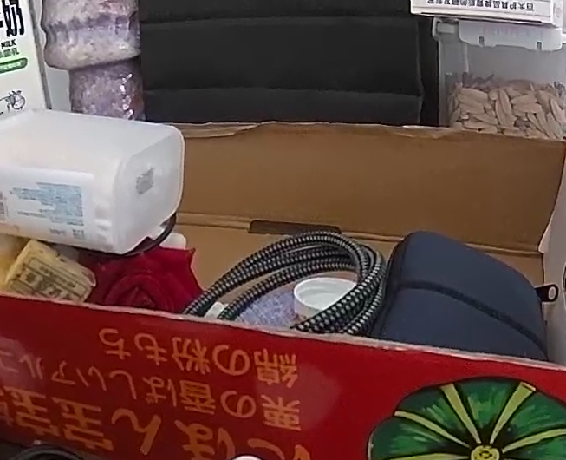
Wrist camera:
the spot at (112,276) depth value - 10 inches
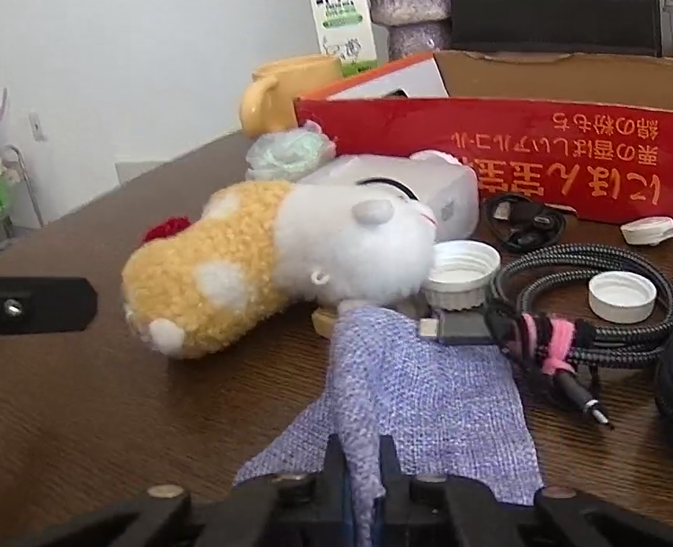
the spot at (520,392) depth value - 8 inches
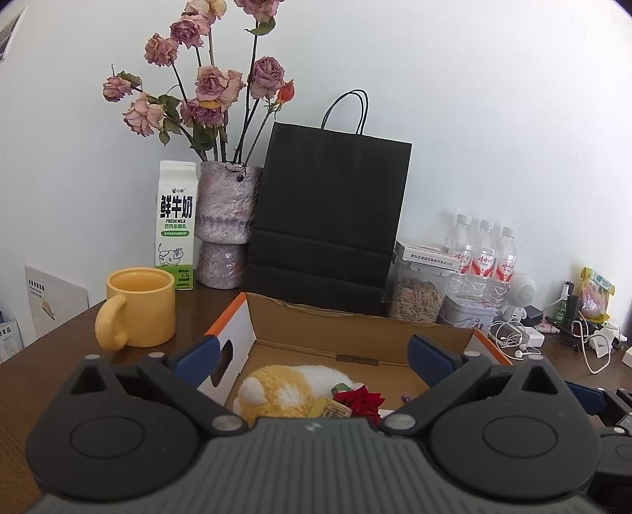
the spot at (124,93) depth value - 17 inches
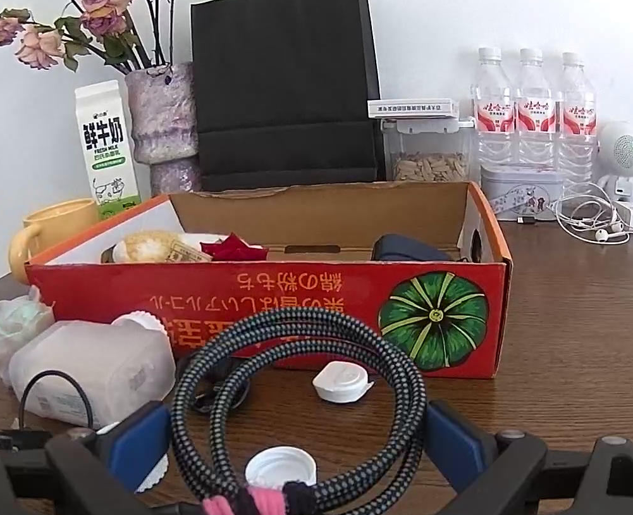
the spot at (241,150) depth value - 25 inches
